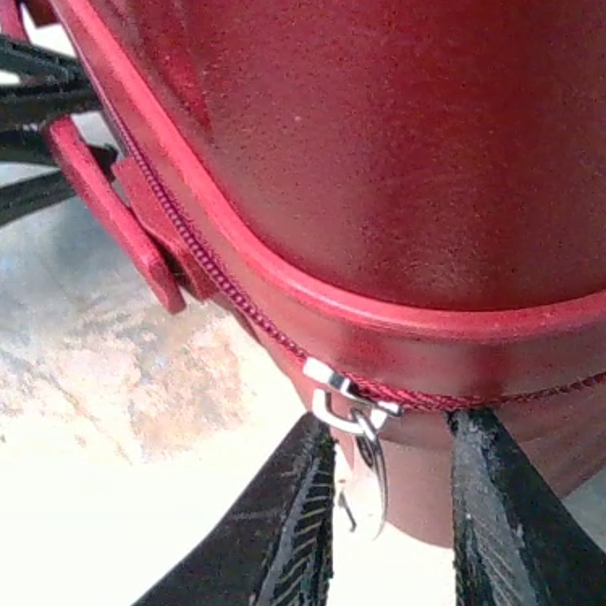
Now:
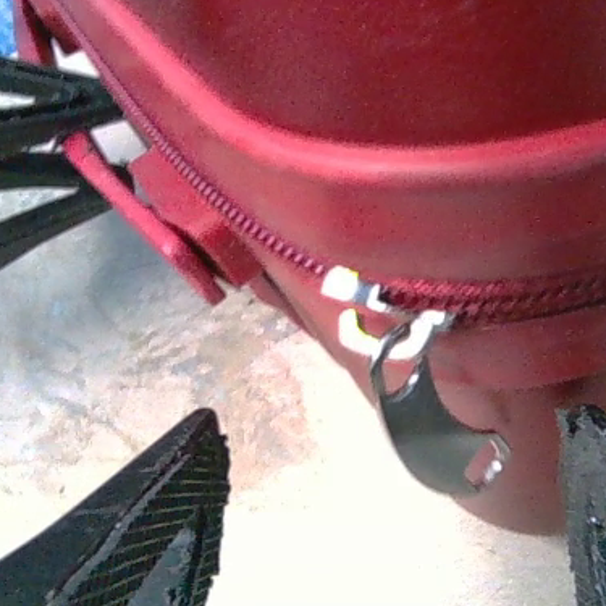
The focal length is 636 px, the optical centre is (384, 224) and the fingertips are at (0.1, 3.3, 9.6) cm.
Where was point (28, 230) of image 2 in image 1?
[7, 205]
